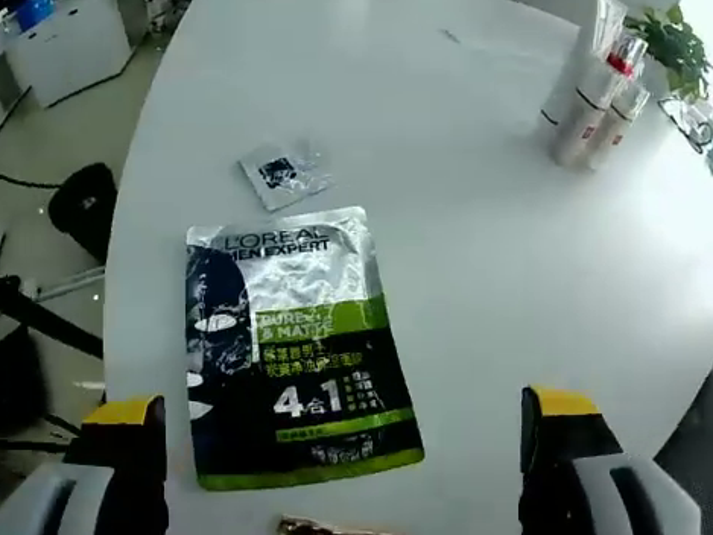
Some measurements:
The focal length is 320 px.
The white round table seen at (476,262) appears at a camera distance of 20.3 cm.
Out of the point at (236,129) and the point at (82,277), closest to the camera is the point at (236,129).
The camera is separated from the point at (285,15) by 39.9 cm.
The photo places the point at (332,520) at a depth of 12.4 cm.
